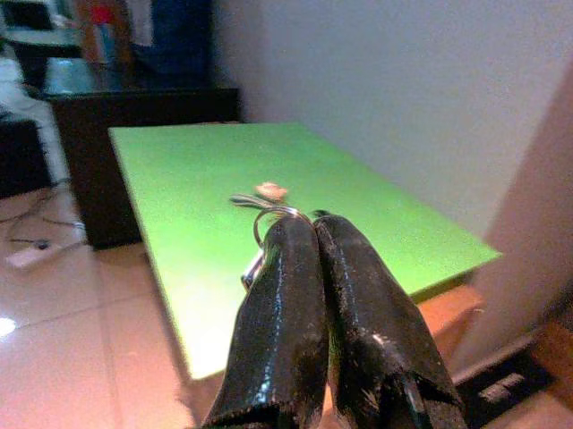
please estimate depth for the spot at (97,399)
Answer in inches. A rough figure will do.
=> About 31 inches.
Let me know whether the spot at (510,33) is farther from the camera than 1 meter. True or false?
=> false
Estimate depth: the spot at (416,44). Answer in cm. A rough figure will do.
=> Its depth is about 56 centimeters.
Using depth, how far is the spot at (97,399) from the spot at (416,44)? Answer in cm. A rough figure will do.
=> Roughly 94 centimeters.
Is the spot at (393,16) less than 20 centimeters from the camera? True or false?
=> false
